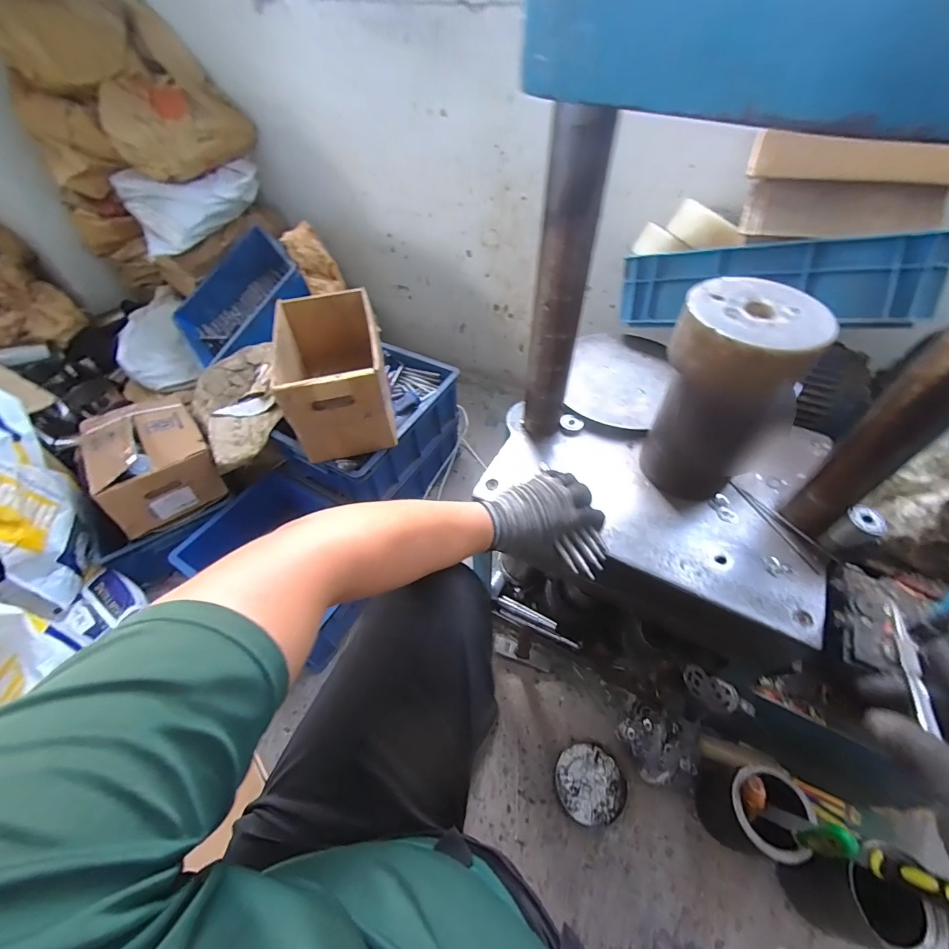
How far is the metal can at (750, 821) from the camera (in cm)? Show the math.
Opposite edges: (697, 811), (814, 812)
Actual size ≈ 18.4 cm
Apparent size = sqrt((814 - 697)^2 + (812 - 811)^2) = 117 px
Focal length ≈ 420 px
Distance = focal length * actual size / apparent size = 420 * 18.4 / 117 = 66.1 cm
